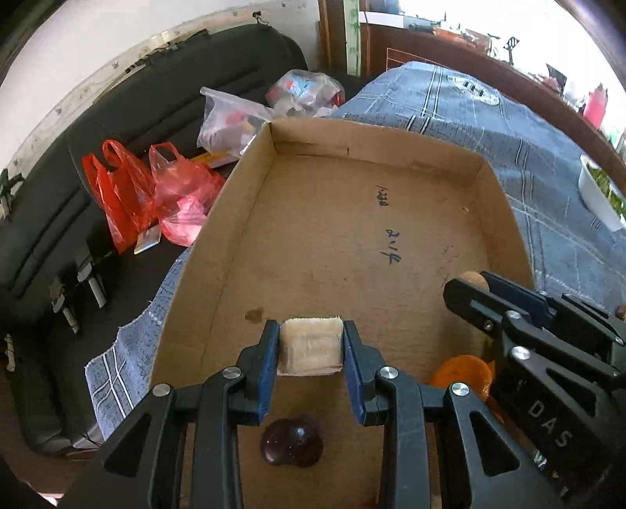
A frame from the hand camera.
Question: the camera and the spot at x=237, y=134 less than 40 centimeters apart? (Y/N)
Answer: N

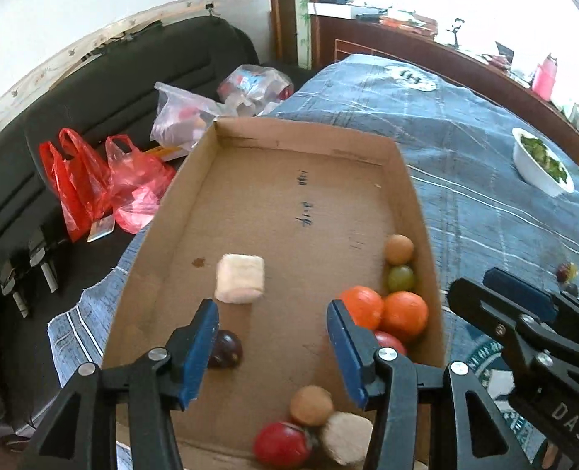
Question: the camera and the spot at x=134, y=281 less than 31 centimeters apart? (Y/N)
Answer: Y

